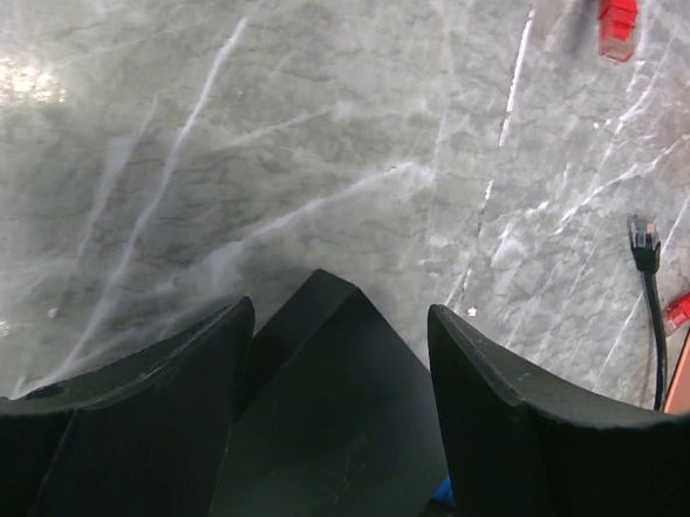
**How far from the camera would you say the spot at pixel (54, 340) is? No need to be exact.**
0.13 m

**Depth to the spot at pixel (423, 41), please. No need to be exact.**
0.17 m

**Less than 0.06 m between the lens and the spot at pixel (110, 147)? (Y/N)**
N

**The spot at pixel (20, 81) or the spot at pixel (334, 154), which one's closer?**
the spot at pixel (20, 81)

